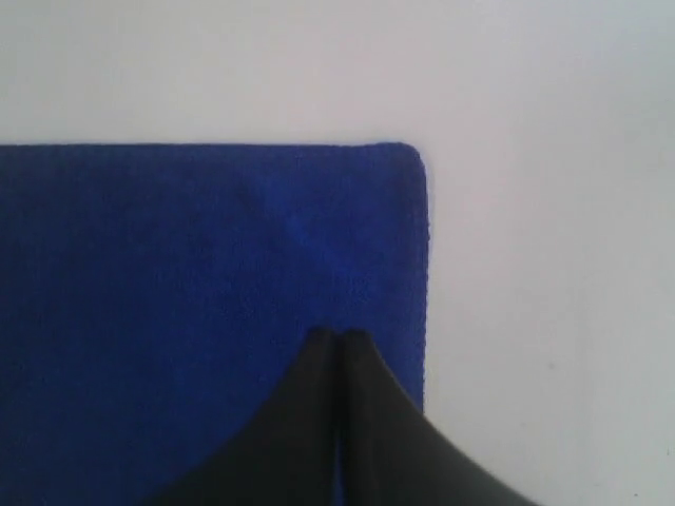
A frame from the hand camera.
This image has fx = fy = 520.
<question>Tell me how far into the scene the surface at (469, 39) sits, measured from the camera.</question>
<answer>201 millimetres</answer>
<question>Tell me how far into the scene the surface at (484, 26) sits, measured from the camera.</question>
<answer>202 millimetres</answer>
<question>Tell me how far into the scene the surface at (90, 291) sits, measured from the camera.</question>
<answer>179 millimetres</answer>
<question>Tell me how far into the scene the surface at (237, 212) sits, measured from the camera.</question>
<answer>185 millimetres</answer>
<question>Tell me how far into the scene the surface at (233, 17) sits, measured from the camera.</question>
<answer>190 millimetres</answer>
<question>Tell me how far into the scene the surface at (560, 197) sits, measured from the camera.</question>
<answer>202 millimetres</answer>
